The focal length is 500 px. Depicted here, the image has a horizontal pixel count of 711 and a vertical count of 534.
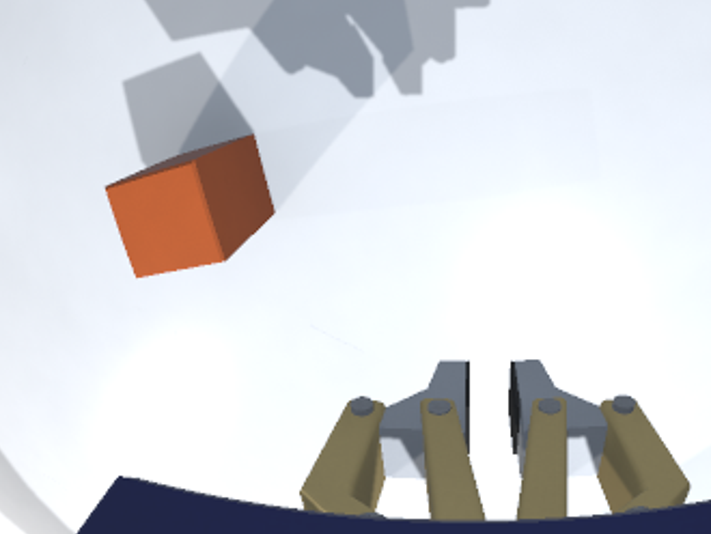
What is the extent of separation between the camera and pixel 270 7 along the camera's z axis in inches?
7.17

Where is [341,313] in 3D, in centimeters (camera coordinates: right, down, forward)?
(-0.7, 2.2, 23.1)

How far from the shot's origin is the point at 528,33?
16.8 cm

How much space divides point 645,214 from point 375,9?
14.3 cm

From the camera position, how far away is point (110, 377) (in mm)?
281

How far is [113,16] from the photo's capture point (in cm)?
19.4

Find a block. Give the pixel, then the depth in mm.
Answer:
[192, 207], 160 mm

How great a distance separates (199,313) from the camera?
0.809 feet

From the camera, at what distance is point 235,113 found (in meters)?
0.202

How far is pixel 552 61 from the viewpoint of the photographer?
0.170m

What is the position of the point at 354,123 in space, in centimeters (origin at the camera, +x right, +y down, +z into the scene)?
(-0.2, -5.8, 19.5)

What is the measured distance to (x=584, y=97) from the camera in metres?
0.173
